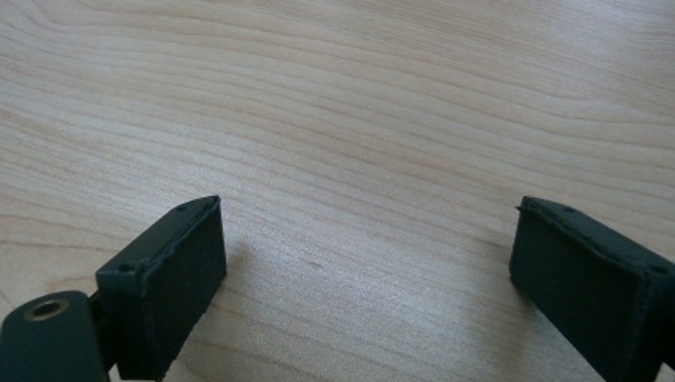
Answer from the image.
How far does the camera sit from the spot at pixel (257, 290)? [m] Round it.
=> About 0.10 m.
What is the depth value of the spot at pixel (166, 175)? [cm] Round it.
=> About 12 cm.
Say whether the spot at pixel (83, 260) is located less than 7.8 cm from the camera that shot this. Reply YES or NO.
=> NO.
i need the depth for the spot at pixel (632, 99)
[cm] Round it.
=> About 13 cm.
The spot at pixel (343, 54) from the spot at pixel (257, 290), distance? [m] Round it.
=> About 0.10 m.
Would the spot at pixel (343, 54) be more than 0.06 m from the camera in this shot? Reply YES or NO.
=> YES.
